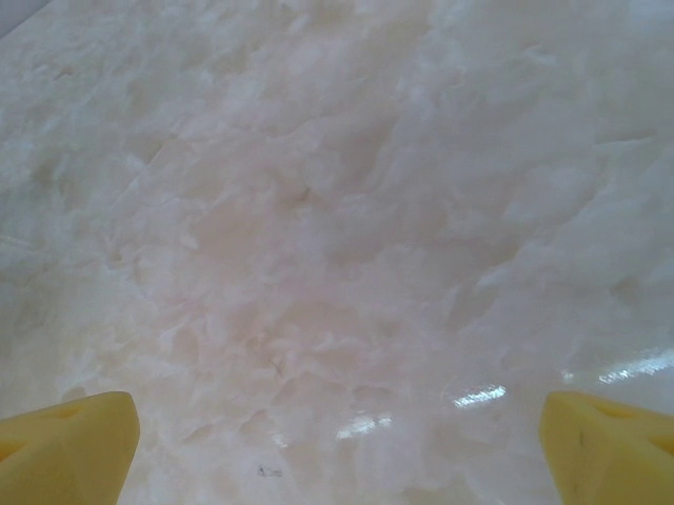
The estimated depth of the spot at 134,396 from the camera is 255 mm.
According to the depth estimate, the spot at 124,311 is 276 mm from the camera.
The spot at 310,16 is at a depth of 281 mm.
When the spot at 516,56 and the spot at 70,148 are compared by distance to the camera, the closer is the spot at 516,56.
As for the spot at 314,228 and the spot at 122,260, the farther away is the spot at 122,260.
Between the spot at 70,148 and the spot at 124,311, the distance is 166 mm.
